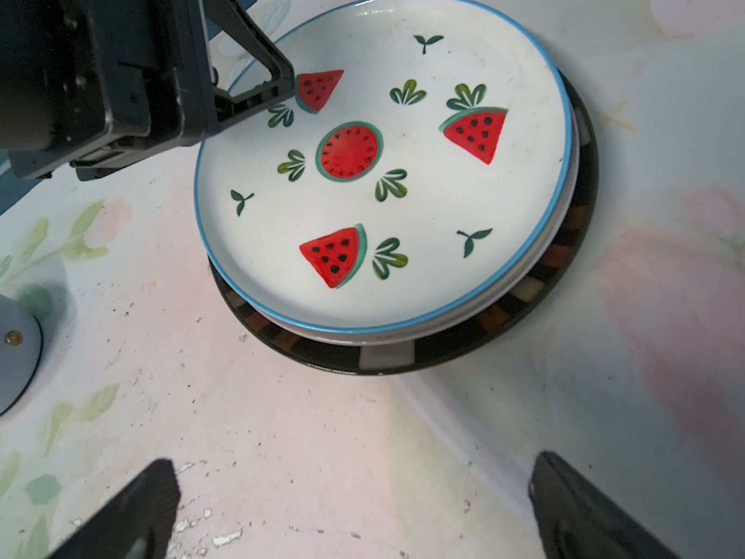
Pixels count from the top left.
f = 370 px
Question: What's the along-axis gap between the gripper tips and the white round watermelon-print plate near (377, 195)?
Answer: It's 138 millimeters.

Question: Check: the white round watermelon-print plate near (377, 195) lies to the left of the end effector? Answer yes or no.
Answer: No

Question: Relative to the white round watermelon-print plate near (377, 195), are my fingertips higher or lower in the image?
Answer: The fingertips are lower in the image.

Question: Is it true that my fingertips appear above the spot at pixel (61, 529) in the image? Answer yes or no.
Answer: Yes.

